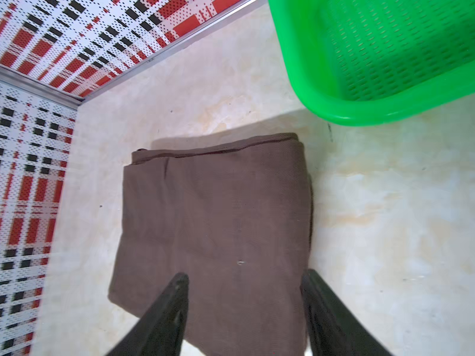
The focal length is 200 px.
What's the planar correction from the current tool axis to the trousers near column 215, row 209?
left by 38mm, down by 70mm
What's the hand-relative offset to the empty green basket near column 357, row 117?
right by 82mm, up by 58mm, forward by 86mm
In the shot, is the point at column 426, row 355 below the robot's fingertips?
yes
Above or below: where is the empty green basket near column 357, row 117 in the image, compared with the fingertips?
above
